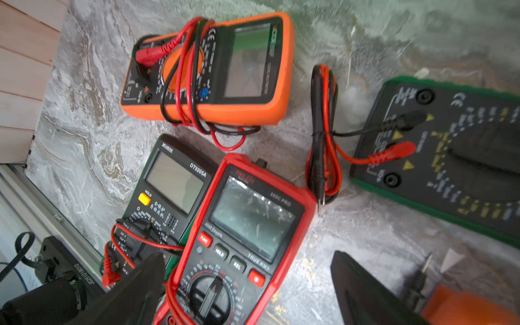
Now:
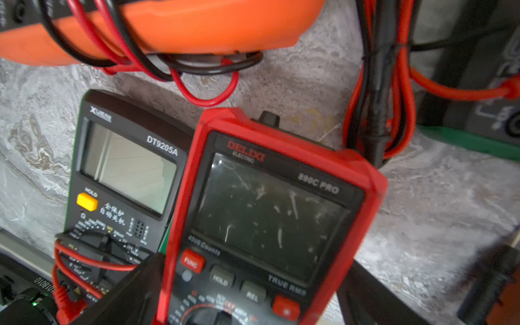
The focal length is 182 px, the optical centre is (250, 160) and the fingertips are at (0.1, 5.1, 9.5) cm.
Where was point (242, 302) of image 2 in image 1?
[230, 271]
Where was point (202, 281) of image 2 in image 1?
[208, 254]
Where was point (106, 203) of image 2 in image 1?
[155, 201]
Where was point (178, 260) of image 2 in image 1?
[196, 238]
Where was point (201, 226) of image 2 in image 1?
[214, 217]
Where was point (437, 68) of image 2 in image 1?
[357, 145]
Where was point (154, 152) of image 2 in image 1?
[192, 173]
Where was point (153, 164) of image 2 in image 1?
[188, 181]
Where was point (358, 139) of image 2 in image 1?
[311, 180]
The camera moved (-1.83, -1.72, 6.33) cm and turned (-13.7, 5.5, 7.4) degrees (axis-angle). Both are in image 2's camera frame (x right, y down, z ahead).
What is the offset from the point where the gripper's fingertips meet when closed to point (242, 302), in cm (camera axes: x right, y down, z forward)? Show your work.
Same point in image 1: (230, 271)
Lens distortion: small
Corrected for the turn = (230, 271) rotated by (13.7, -5.5, -7.4) degrees = (226, 221)
Shift in y = 221 - 302 = -81 px
Pixels from centre = 221 - 160 = 61 px
Depth = (focal length * move down - pixels from centre * move ahead) / shift = (182 * (-1.72) - 61 * 6.33) / (-81) = (-313.04 - 386.13) / (-81) = -699.17 / (-81) = 8.6 cm
Right of the camera ≈ -0.4 cm
Down from the camera ≈ 6.3 cm
Offset = (right, down, depth) - fingertips = (-0.4, 6.3, 8.6) - (0.1, 5.1, 9.5) = (-0.5, 1.2, -0.9) cm
Between the fingers? yes
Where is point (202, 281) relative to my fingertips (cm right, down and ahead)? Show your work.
Same point in image 1: (208, 254)
Lens distortion: small
Corrected for the turn = (208, 254) rotated by (13.7, -5.5, -7.4) degrees = (203, 211)
Shift in y = 211 - 281 = -70 px
Pixels from centre = 211 - 160 = 51 px
Depth = (focal length * move down - pixels from centre * move ahead) / shift = (182 * (-1.72) - 51 * 6.33) / (-70) = (-313.04 - 322.83) / (-70) = -635.87 / (-70) = 9.1 cm
Right of the camera ≈ -2.4 cm
Down from the camera ≈ 5.6 cm
Offset = (right, down, depth) - fingertips = (-2.4, 5.6, 9.1) - (0.1, 5.1, 9.5) = (-2.5, 0.5, -0.4) cm
Between the fingers? maybe
